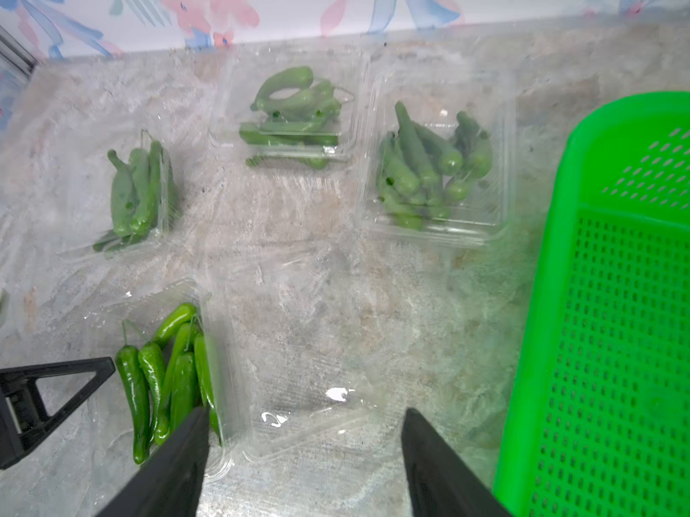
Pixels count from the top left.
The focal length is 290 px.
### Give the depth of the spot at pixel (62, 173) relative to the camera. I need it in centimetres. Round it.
39 centimetres from the camera.

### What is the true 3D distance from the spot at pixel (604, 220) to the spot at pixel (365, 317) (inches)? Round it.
approx 10 inches

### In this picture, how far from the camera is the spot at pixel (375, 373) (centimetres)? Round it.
Somewhere near 29 centimetres.

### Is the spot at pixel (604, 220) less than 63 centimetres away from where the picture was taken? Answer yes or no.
Yes.

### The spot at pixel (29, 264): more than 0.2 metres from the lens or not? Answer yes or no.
Yes.

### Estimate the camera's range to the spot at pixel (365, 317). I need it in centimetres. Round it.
That's 31 centimetres.

